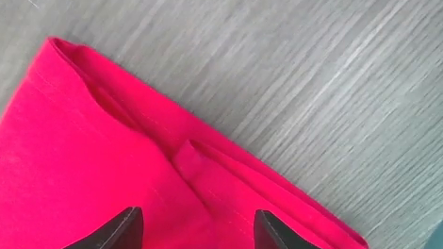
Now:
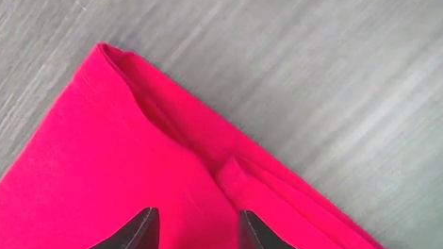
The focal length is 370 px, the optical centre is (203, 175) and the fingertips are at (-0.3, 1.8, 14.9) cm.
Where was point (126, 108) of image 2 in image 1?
[81, 100]
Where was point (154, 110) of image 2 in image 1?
[108, 100]
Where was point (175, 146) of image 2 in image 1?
[133, 135]
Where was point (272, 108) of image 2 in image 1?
[223, 91]
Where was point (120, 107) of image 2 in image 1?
[75, 99]
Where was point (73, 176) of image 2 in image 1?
[37, 171]
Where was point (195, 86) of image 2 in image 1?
[148, 74]
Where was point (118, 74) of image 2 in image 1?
[70, 66]
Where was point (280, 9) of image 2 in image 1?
out of view
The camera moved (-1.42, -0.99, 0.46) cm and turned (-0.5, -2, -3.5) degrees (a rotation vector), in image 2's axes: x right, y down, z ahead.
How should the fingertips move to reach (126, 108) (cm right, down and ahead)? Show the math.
Same point in image 1: (81, 100)
Lens distortion: small
Corrected for the turn = (81, 100) rotated by (0.5, 2, 3.5) degrees = (100, 91)
Shift in x = 100 − 126 = -26 px
Pixels from centre = 100 − 203 = -103 px
Depth = (focal length × move right − pixels from centre × move ahead) / shift = (370 × (-1.42) − (-103) × 0.46) / (-26) = (-525.4 − (-47.38)) / (-26) = -478.02 / (-26) = 18.4 cm
Right of the camera = (x − centre x) × depth / focal length = (126 − 203) × 18.4 / 370 = -3.8 cm
Down from the camera = (y − centre y) × depth / focal length = (108 − 175) × 18.4 / 370 = -3.3 cm
Offset = (right, down, depth) − fingertips = (-3.8, -3.3, 18.4) − (-0.3, 1.8, 14.9) = (-3.5, -5.1, 3.5) cm
Would the fingertips close on that exact spot? no
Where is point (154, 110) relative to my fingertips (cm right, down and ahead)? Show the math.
Same point in image 1: (108, 100)
Lens distortion: small
Corrected for the turn = (108, 100) rotated by (0.5, 2, 3.5) degrees = (126, 92)
Shift in x = 126 − 154 = -28 px
Pixels from centre = 126 − 203 = -77 px
Depth = (focal length × move right − pixels from centre × move ahead) / shift = (370 × (-1.42) − (-77) × 0.46) / (-28) = (-525.4 − (-35.42)) / (-28) = -489.98 / (-28) = 17.5 cm
Right of the camera = (x − centre x) × depth / focal length = (154 − 203) × 17.5 / 370 = -2.3 cm
Down from the camera = (y − centre y) × depth / focal length = (110 − 175) × 17.5 / 370 = -3.1 cm
Offset = (right, down, depth) − fingertips = (-2.3, -3.1, 17.5) − (-0.3, 1.8, 14.9) = (-2.0, -4.9, 2.6) cm
Would the fingertips close on that exact spot? no
